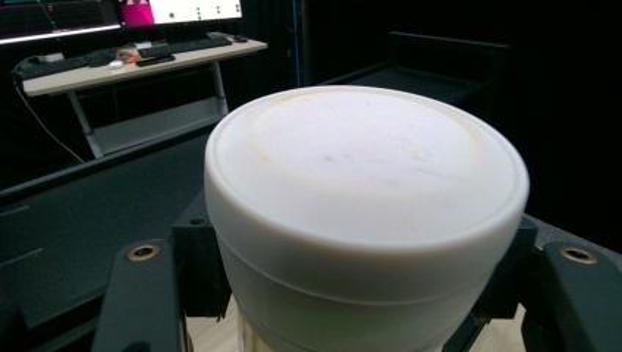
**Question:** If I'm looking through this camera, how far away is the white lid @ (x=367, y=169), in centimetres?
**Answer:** 6.3 centimetres

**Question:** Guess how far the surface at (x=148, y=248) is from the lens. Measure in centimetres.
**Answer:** 7.2 centimetres

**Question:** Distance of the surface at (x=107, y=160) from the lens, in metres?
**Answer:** 0.192 metres

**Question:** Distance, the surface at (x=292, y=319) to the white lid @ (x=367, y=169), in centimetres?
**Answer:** 3.2 centimetres

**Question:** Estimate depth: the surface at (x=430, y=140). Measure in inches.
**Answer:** 2.8 inches

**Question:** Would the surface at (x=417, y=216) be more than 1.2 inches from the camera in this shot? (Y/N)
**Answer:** Y

